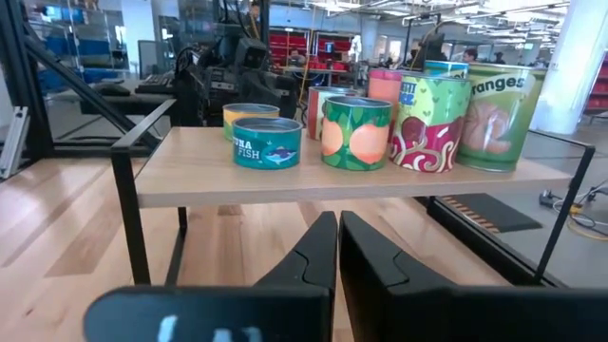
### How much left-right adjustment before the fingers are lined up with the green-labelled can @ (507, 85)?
178mm right

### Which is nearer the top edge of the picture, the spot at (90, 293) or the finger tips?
the finger tips

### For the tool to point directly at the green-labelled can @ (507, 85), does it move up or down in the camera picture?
up

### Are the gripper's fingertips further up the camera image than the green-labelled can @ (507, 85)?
no

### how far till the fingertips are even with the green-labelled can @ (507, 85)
roughly 199mm

